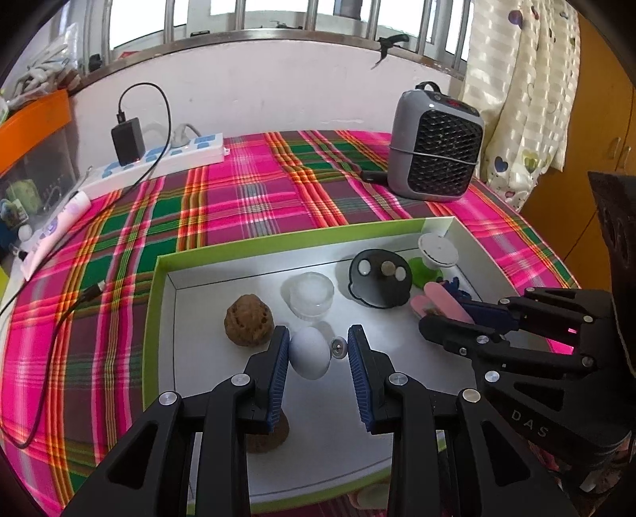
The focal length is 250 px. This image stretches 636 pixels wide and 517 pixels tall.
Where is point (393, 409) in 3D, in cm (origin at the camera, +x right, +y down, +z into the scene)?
(2.4, 4.4, 6.7)

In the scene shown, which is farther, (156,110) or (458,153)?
(156,110)

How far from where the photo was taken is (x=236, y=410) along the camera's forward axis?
64mm

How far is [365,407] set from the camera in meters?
0.073

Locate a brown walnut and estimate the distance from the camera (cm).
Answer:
[249, 324], 12.4 cm

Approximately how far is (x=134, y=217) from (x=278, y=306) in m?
0.206

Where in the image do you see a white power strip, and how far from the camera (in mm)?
(162,166), 271 mm

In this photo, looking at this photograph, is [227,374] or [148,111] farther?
[148,111]

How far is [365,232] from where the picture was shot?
175 mm

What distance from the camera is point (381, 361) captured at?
0.088 metres

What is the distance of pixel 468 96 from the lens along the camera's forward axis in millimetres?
423

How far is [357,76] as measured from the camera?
0.399 metres

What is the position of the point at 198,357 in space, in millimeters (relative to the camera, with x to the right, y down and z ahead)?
(-72, 53, 129)

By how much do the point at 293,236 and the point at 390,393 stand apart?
11.3 centimetres

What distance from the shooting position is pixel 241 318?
124 millimetres

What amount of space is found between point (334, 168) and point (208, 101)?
0.300 meters

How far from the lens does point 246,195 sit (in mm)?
245

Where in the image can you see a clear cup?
(312,294)

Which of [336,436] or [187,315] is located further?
[187,315]
